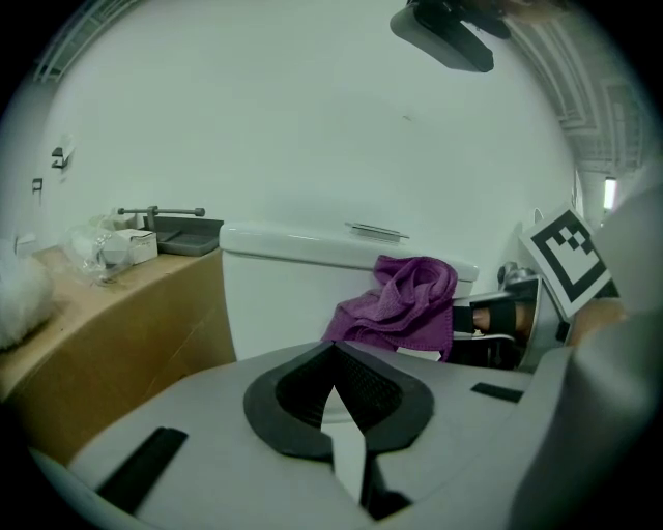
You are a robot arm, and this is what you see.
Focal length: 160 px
The point at <201, 284> has a depth from the camera of 0.232 m.
The white ceramic toilet tank at <277, 290> has a depth from the camera of 0.154 m.
The point at <306, 249> has a depth from the camera of 0.142 m.
